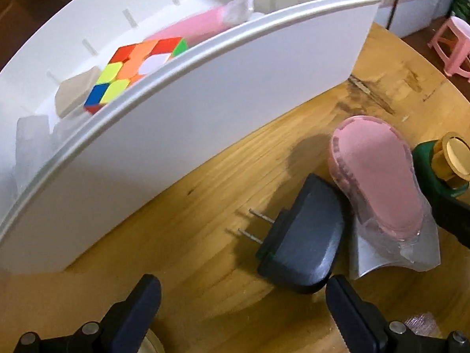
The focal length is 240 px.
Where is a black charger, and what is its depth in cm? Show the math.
Location: (298, 250)
Endpoints: (269, 280), (323, 179)
Size in pixels = √((323 − 269)² + (280 − 179)²) = 115 px
Physical size ≈ 5.9 cm
Depth = focal length × physical size / size in pixels = 240 × 5.9 / 115 = 12.3 cm
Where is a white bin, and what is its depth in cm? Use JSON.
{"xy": [232, 84], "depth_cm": 10.0}
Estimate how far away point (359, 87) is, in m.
0.16
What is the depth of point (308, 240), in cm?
11.6
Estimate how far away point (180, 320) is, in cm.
14.1
